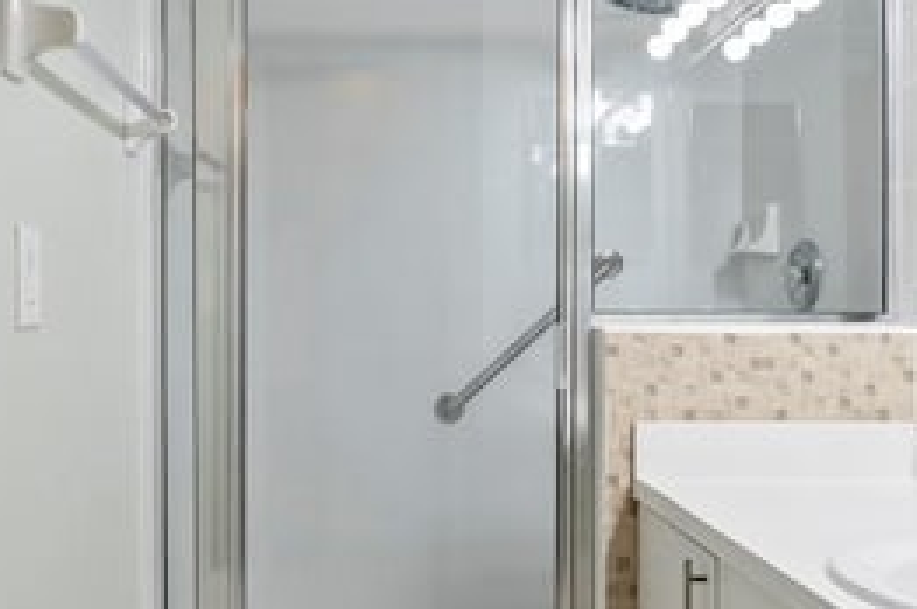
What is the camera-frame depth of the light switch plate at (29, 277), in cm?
139.0
